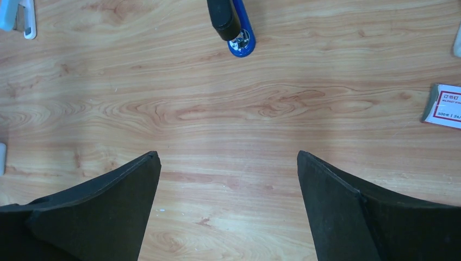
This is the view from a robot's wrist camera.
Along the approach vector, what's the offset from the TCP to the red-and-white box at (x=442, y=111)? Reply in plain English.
I'd say 7.8 cm.
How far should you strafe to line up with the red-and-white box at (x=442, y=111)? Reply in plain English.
21.7 cm to the right, more or less.
